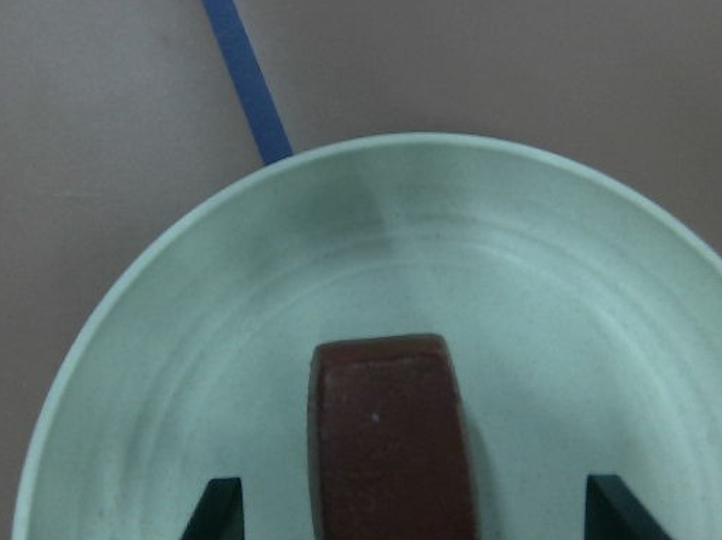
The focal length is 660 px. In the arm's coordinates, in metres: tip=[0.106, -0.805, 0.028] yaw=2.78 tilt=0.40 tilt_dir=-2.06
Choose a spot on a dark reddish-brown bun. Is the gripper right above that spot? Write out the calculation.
Dark reddish-brown bun: pixel (395, 459)
Going straight down, the gripper lands at: (410, 499)
Error right in the image ≈ -0.007 m
Error up in the image ≈ 0.010 m
Image right, in the arm's axes = (cos(yaw), sin(yaw)) = (cos(2.78), sin(2.78)) = (-0.935, 0.354)
Image up, in the arm's axes = (-sin(yaw), cos(yaw)) = (-0.354, -0.935)
Move = error right * image right + error up * image up = -0.007 * (-0.935, 0.354) + 0.010 * (-0.354, -0.935) = (0.003, -0.012) m
Goal = tip + move = (0.106, -0.805) + (0.003, -0.012) = (0.109, -0.817) m
Distance to move = sqrt(0.003^2 + (-0.012)^2) = 0.012 m
Lined up (within 0.02 m)? 0.012 < 0.02, so yes
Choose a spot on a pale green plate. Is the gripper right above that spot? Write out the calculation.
Pale green plate: pixel (541, 292)
Going straight down, the gripper lands at: (410, 499)
Error right in the image ≈ 0.041 m
Error up in the image ≈ 0.056 m
Image right, in the arm's axes = (cos(yaw), sin(yaw)) = (cos(2.78), sin(2.78)) = (-0.935, 0.354)
Image up, in the arm's axes = (-sin(yaw), cos(yaw)) = (-0.354, -0.935)
Move = error right * image right + error up * image up = 0.041 * (-0.935, 0.354) + 0.056 * (-0.354, -0.935) = (-0.058, -0.038) m
Goal = tip + move = (0.106, -0.805) + (-0.058, -0.038) = (0.048, -0.843) m
Distance to move = sqrt((-0.058)^2 + (-0.038)^2) = 0.069 m
Lined up (within 0.02 m)? 0.069 >= 0.02, so no
